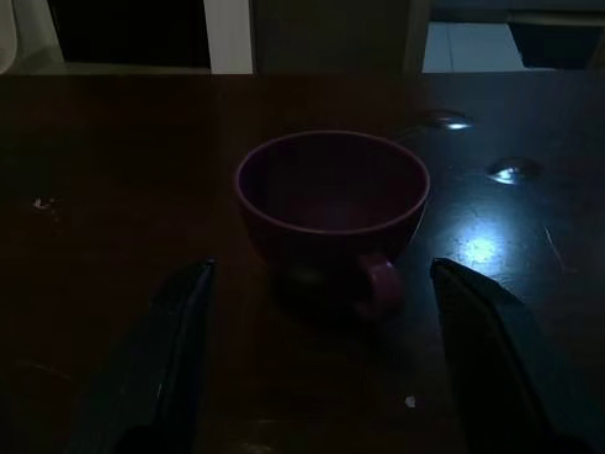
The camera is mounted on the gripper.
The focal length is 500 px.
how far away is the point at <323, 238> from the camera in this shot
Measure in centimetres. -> It's 21.3 cm away.
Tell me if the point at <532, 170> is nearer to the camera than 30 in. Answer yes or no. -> Yes
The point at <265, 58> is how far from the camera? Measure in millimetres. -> About 1450 mm from the camera.
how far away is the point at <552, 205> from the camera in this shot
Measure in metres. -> The depth is 0.342 m.
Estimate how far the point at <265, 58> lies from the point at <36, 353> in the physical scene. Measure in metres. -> Close to 1.333 m.
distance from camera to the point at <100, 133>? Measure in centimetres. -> 41.3 cm or so.
